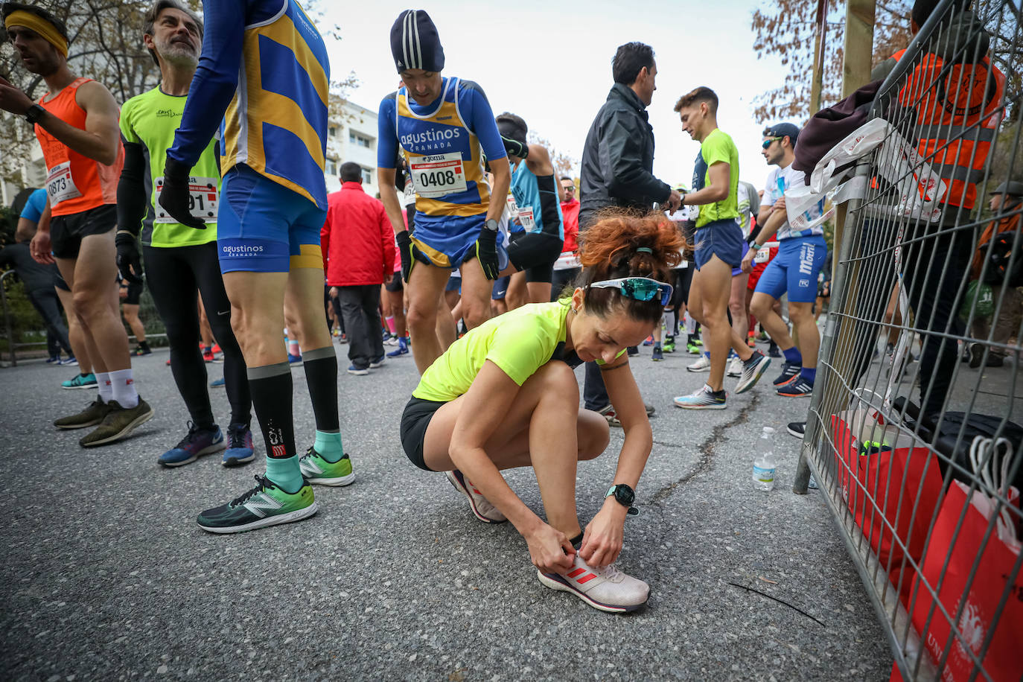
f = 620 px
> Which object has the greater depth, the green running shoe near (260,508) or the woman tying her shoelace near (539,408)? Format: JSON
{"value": "green running shoe"}
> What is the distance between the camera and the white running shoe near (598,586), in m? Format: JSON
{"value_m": 1.308}
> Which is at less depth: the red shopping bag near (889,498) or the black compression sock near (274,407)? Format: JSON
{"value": "red shopping bag"}
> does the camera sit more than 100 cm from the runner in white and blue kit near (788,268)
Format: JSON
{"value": true}
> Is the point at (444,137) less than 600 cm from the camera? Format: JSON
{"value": true}
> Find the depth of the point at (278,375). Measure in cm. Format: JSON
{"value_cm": 175.2}
